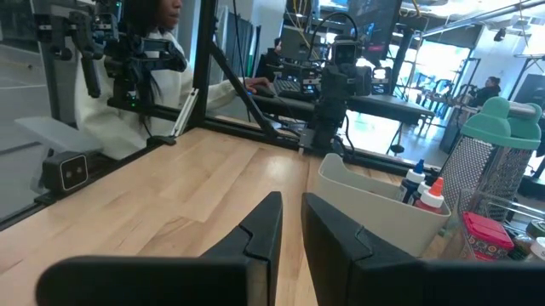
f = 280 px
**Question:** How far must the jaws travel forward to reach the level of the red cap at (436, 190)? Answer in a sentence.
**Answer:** Along where the gripper points, the separation between its tips and the red cap at (436, 190) is 9.8 in.

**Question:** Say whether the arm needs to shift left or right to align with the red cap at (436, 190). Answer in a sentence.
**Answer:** Aligning the TCP with the red cap at (436, 190) requires a shift to the right.

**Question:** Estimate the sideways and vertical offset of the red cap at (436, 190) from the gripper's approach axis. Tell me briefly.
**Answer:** Move 8.8 in right and 5.0 in down.

